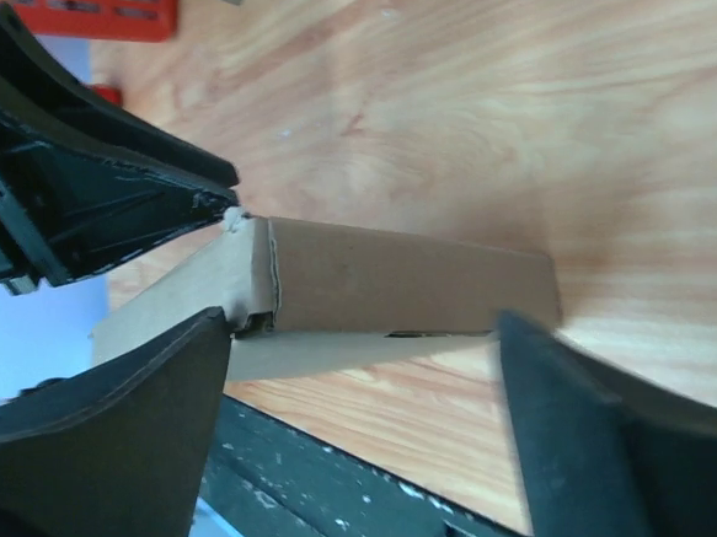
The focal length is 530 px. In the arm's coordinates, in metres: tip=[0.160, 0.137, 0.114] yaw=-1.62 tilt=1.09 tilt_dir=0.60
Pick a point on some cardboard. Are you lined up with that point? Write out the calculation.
Cardboard: at (340, 296)
Where the gripper would land, going straight down: (341, 320)
Gap right in the image ≈ -0.001 m
Gap up in the image ≈ 0.006 m
Image right, in the arm's axes = (cos(yaw), sin(yaw)) = (cos(-1.62), sin(-1.62)) = (-0.049, -0.999)
Image up, in the arm's axes = (-sin(yaw), cos(yaw)) = (0.999, -0.049)
Move = gap right * image right + gap up * image up = -0.001 * (-0.049, -0.999) + 0.006 * (0.999, -0.049) = (0.006, 0.001) m
New position = tip + move = (0.160, 0.137) + (0.006, 0.001) = (0.166, 0.138) m
Length of the move = sqrt(0.006^2 + 0.001^2) = 0.006 m
Lined up (within 0.02 m)? 0.006 < 0.02, so yes
